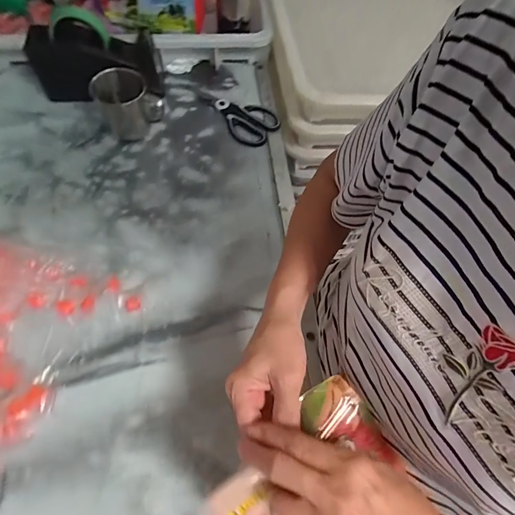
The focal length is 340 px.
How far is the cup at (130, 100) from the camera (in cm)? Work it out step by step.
Edges: (95, 75), (146, 135)
Actual size ~ 13.2 cm
Apparent size = sqrt((146 - 95)**2 + (135 - 75)**2) = 79 px
Depth = focal length * actual size / apparent size = 340 * 13.2 / 79 = 56.8 cm
